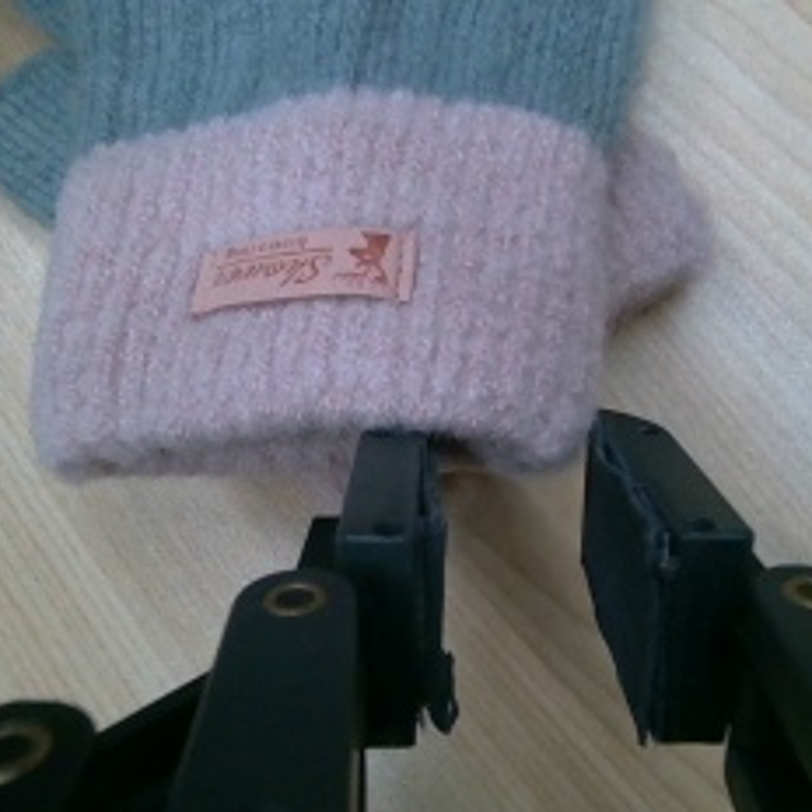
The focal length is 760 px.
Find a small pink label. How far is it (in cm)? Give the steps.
Location: (337, 260)
Opposite edges: (202, 275), (415, 260)
Apparent size = sqrt((415 - 202)**2 + (275 - 260)**2) = 214 px
Actual size ~ 3.2 cm
Depth = focal length * actual size / apparent size = 760 * 3.2 / 214 = 11.4 cm
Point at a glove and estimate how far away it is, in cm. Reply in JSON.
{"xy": [173, 393], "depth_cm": 11.0}
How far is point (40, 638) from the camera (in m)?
0.136
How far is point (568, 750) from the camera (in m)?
0.124
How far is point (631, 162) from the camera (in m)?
0.136
